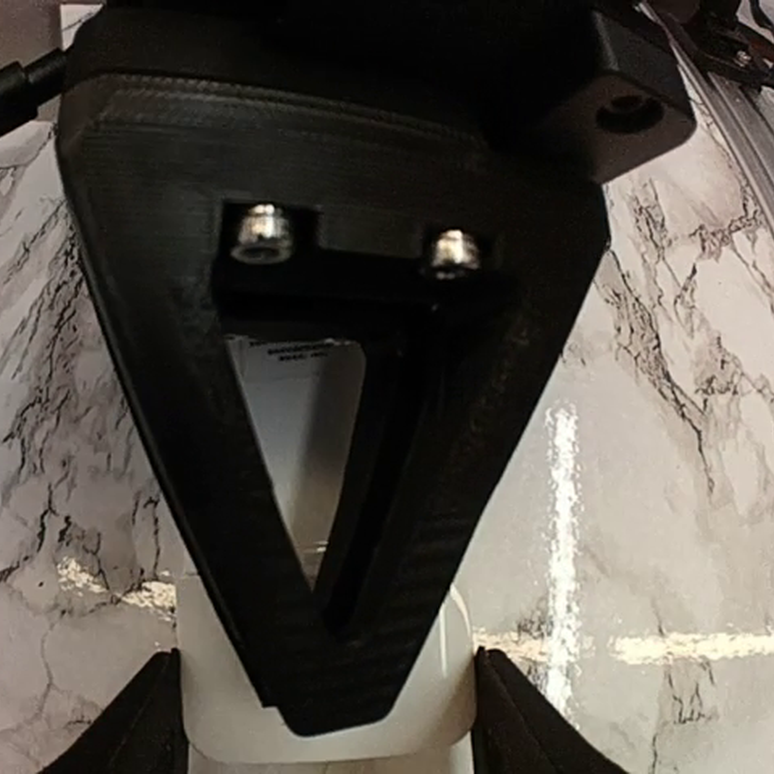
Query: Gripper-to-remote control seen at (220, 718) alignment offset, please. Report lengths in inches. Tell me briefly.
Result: Roughly 0.8 in left and 0.0 in down.
